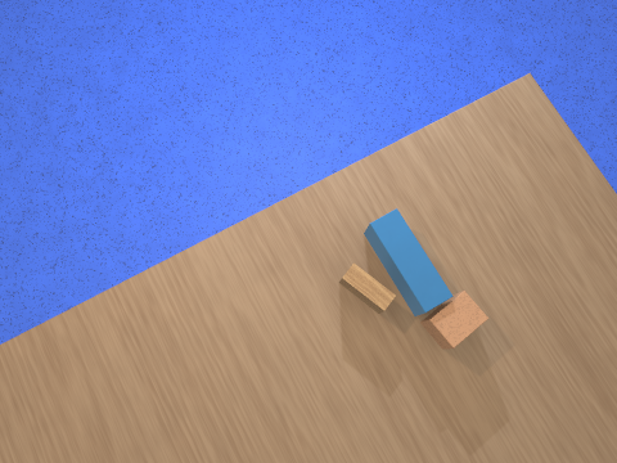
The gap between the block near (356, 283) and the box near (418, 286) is 2.0 centimeters.
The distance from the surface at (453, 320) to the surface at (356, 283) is 15.1 centimeters.
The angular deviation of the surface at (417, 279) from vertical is 90°.
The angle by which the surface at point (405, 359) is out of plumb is 90°.
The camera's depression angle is 76°.
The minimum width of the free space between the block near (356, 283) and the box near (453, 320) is 5.9 centimeters.
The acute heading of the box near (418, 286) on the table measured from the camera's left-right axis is 60°.
